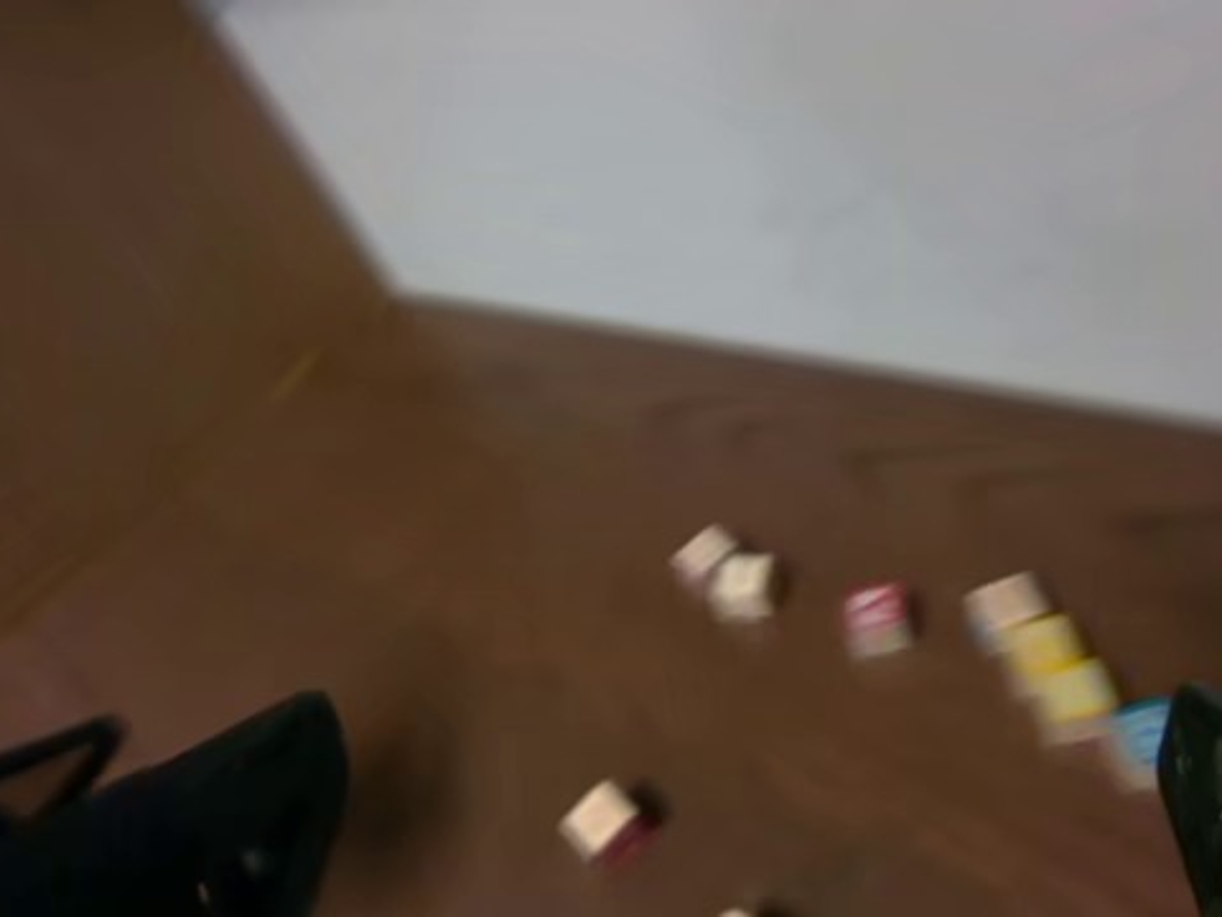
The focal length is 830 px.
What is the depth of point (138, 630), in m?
0.757
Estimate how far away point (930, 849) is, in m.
0.429
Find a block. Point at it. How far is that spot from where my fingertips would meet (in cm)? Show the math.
Where the fingertips would meet: pixel (734, 758), depth ≈ 9.5 cm
Block: pixel (877, 607), depth ≈ 50.2 cm
Forward = object depth − fingertip depth = 50.2 − 9.5 = 40.7 cm
Right of the fingertips ≈ 8.6 cm
Down from the fingertips ≈ 5.8 cm
Total distance = √(forward² + right² + down²) = √(40.7² + 8.6² + 5.8²) = 42.0 cm
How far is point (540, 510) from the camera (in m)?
0.704
